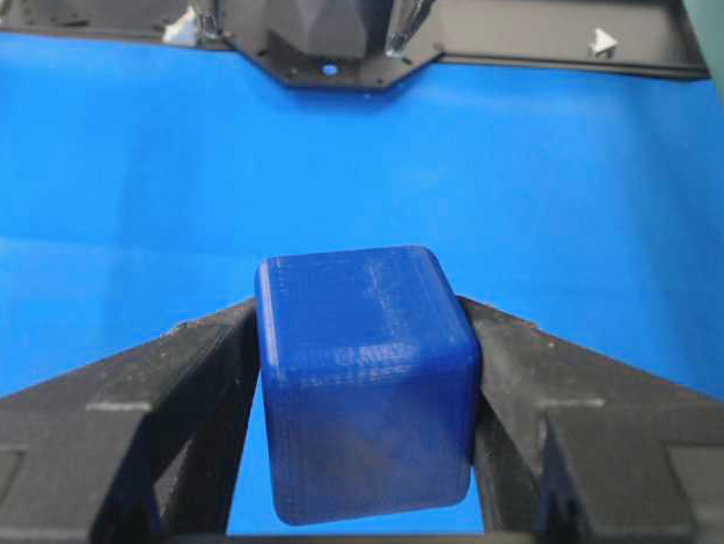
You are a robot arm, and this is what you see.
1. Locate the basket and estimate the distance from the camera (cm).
I can't see the basket here.
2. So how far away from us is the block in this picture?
Around 11.2 centimeters.
